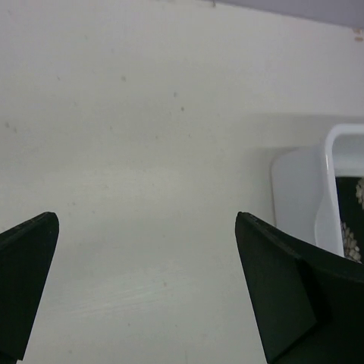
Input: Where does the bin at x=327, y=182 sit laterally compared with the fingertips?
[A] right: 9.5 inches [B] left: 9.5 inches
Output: [A] right: 9.5 inches
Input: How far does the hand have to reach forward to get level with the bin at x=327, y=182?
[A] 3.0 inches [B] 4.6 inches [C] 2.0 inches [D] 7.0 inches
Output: [D] 7.0 inches
